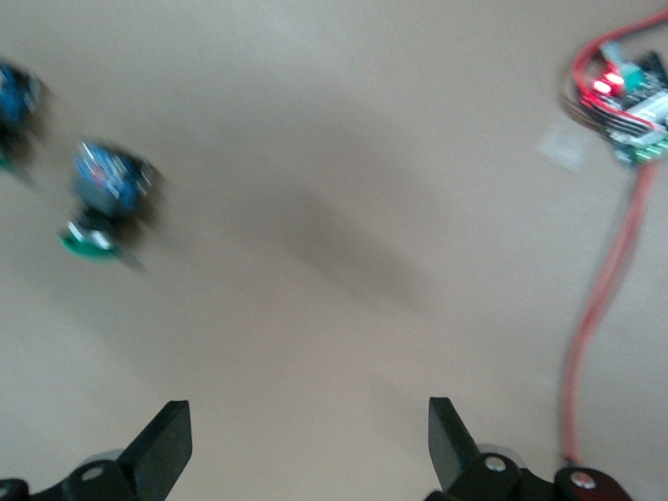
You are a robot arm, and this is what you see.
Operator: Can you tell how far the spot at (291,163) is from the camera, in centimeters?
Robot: 26.6 centimeters
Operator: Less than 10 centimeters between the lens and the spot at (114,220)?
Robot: no
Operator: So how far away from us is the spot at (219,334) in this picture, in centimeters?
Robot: 30.7 centimeters
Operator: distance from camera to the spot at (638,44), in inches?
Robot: 8.2 inches
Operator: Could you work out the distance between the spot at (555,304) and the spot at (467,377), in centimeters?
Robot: 7.4 centimeters
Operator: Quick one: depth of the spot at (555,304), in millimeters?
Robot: 246 millimeters
